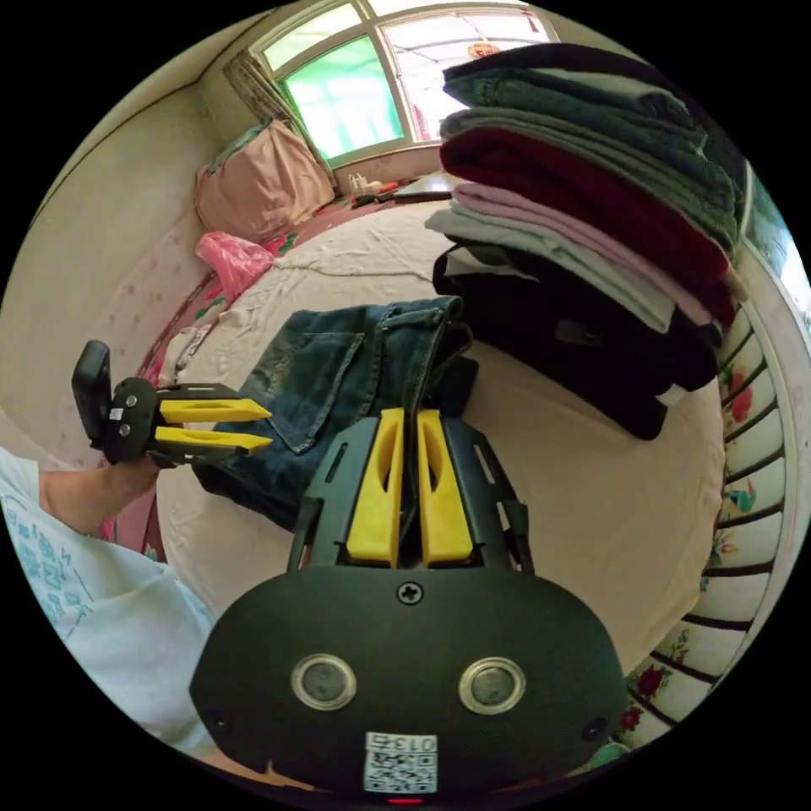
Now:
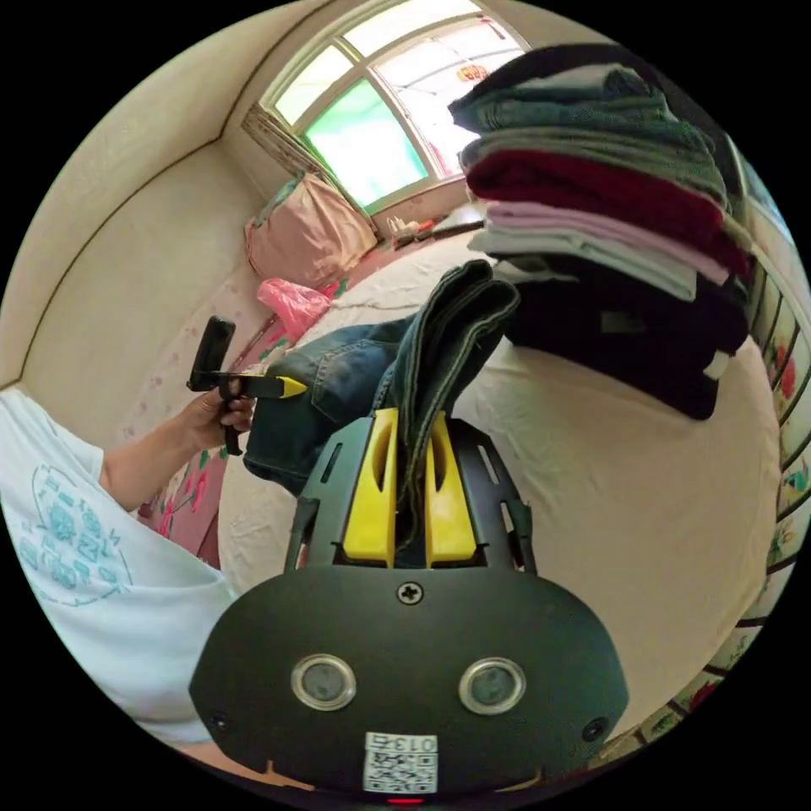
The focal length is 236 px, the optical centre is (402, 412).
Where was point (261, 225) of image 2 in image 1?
[215, 171]
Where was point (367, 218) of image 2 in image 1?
[328, 171]
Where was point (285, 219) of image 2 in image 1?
[240, 166]
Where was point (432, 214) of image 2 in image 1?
[397, 177]
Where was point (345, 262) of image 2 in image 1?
[297, 215]
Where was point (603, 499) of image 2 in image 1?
[533, 506]
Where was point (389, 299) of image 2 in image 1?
[335, 264]
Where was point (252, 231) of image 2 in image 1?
[204, 177]
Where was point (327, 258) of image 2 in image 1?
[278, 210]
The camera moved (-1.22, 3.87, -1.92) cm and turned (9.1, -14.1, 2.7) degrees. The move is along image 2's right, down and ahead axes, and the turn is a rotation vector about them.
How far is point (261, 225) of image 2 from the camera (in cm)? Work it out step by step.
Match in image 1: (215, 171)
Lens distortion: too large to triangulate
Estimated depth ≈ 158.0 cm
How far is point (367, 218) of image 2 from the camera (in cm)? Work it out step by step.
Match in image 1: (328, 171)
Lens distortion: too large to triangulate
Estimated depth ≈ 159.1 cm
